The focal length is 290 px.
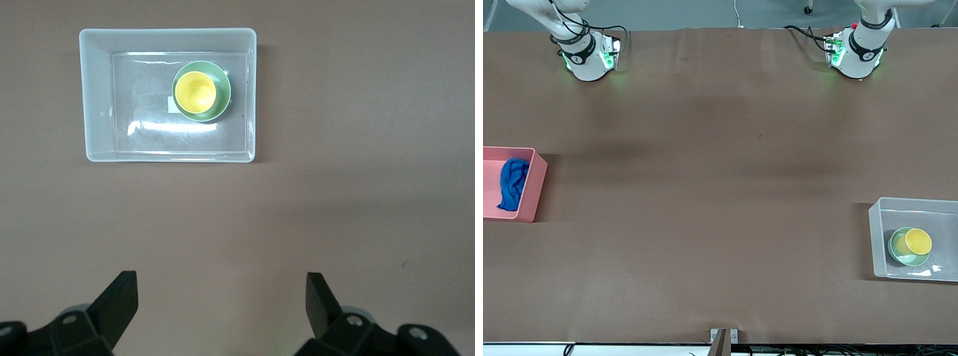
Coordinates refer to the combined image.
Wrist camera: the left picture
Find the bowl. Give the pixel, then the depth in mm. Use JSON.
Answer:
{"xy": [221, 104], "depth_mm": 580}

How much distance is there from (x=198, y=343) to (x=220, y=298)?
0.431 ft

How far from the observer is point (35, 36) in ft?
2.002

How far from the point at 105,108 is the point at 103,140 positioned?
0.066 meters

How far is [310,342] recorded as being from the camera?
86mm

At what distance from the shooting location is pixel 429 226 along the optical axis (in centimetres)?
65.5

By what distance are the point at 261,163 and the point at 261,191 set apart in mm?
63

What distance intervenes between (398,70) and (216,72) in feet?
1.280

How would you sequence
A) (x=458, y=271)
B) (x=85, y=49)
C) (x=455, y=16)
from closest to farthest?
(x=85, y=49), (x=455, y=16), (x=458, y=271)

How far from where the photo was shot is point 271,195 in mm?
650

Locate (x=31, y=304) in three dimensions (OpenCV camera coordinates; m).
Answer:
(-0.502, 0.299, 0.690)

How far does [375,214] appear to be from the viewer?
0.653 m

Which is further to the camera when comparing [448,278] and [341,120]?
[448,278]

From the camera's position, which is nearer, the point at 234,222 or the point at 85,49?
the point at 85,49

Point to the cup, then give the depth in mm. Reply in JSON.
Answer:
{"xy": [196, 91], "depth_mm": 556}

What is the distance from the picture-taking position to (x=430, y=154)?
63.4cm

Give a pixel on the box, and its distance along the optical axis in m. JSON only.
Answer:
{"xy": [142, 82], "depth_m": 0.621}

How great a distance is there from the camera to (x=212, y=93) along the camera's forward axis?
555 mm

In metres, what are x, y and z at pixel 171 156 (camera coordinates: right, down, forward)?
(-0.150, -0.054, 0.635)

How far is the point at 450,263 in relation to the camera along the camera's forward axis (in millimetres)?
666
